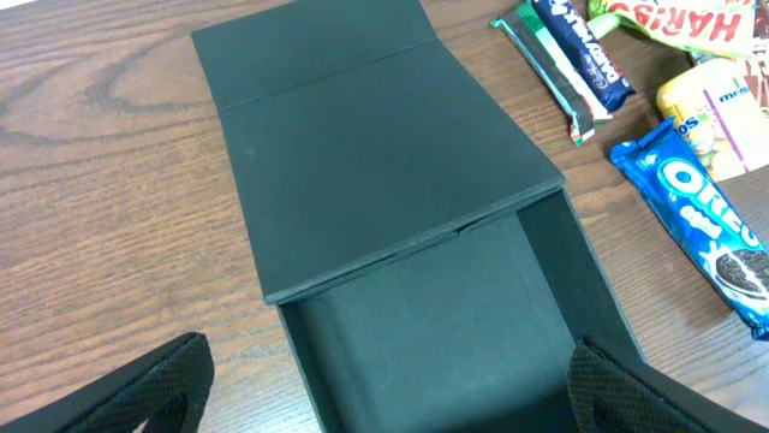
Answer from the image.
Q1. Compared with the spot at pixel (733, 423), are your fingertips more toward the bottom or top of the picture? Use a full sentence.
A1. The fingertips are closer to the top edge than the spot at pixel (733, 423).

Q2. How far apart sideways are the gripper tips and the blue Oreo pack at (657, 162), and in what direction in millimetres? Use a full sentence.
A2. The side-to-side move that centers the gripper on the blue Oreo pack at (657, 162) is 218 mm right.

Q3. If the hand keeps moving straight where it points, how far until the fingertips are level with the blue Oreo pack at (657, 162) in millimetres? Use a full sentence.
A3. Looking down the gripper's axis, the fingertips are behind the blue Oreo pack at (657, 162) by 229 mm.

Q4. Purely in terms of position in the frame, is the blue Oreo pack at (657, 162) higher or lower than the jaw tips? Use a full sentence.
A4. The blue Oreo pack at (657, 162) is higher in the frame.

